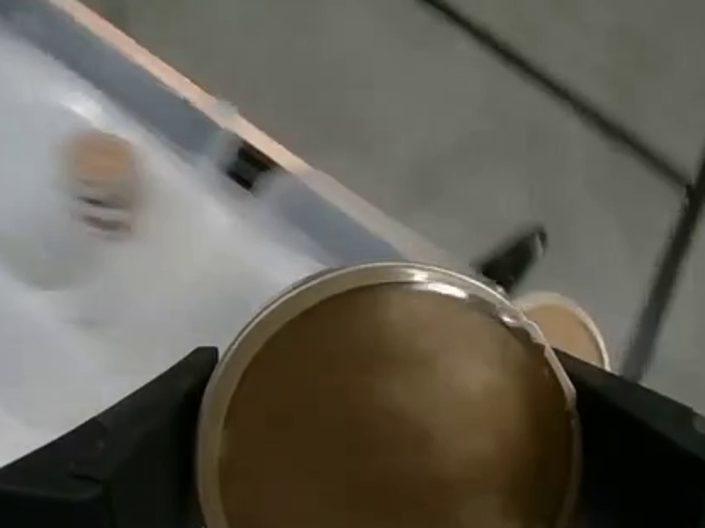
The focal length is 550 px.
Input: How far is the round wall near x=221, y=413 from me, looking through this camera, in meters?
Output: Somewhere near 0.082 m.
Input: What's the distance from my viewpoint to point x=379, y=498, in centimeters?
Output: That's 8.6 cm.
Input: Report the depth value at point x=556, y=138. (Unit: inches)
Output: The depth is 63.5 in.
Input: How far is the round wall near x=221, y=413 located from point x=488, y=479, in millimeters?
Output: roughly 43 mm
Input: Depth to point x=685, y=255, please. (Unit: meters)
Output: It's about 1.584 m away.
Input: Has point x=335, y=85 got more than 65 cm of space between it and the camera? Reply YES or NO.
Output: YES
